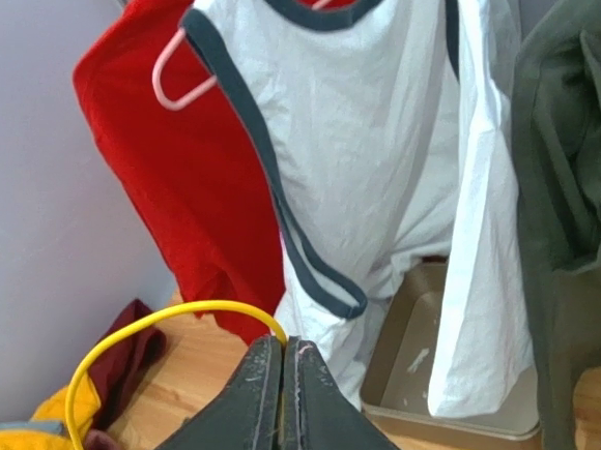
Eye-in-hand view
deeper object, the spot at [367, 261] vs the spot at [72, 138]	spot at [72, 138]
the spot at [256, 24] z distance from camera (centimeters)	45.4
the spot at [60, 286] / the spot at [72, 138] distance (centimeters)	20.5
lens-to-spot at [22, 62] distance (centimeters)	85.8
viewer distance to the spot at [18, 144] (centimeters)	85.7
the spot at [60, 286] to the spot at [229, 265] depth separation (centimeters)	25.1
